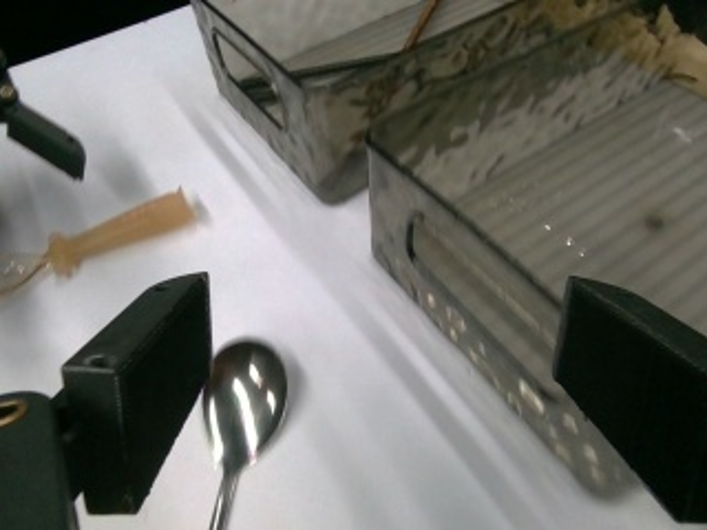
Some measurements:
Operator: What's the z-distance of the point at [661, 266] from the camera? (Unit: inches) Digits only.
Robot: 9.3
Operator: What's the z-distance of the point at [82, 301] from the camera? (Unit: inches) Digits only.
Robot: 9.7
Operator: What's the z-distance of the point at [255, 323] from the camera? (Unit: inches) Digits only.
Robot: 9.1
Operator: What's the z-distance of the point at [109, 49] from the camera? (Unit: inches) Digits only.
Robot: 15.5
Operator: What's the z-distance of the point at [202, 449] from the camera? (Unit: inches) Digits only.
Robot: 7.7
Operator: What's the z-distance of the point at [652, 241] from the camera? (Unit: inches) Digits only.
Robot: 9.6
